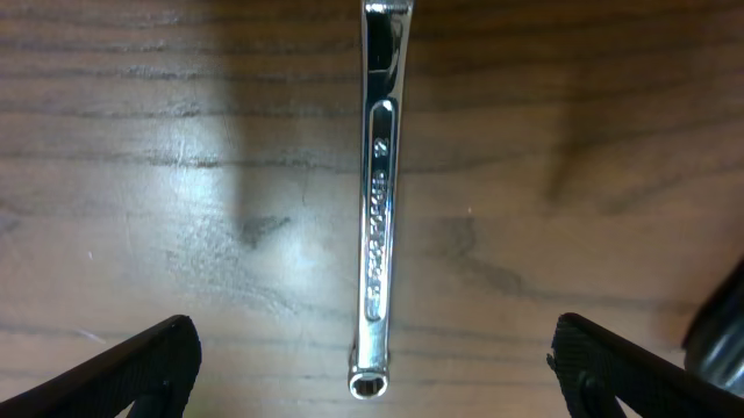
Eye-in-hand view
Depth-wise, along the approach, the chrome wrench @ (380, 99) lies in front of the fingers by 0.024 meters.
